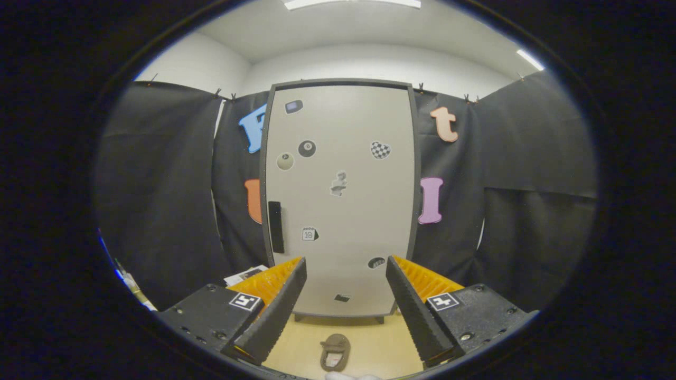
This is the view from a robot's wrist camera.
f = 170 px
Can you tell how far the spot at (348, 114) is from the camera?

374 mm.

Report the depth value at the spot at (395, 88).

367 mm.

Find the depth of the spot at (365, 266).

409 mm.

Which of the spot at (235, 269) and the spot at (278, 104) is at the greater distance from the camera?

The spot at (235, 269).

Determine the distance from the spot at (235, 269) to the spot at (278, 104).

1239 mm.

